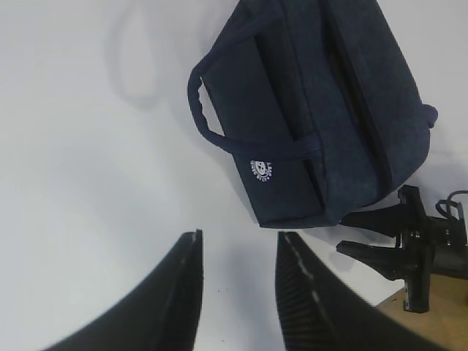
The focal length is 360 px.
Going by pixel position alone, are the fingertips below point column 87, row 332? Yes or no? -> No.
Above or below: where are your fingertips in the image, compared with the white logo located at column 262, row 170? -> The fingertips appear below the white logo located at column 262, row 170 in the image.
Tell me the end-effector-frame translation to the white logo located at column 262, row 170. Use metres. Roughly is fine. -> Move 0.02 m to the right, 0.05 m down and 0.22 m forward.
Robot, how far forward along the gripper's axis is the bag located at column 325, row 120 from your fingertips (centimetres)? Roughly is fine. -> 18 cm along the approach axis.
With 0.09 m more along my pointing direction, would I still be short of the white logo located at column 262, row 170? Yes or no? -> yes
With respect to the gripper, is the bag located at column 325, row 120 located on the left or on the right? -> Looks like right.
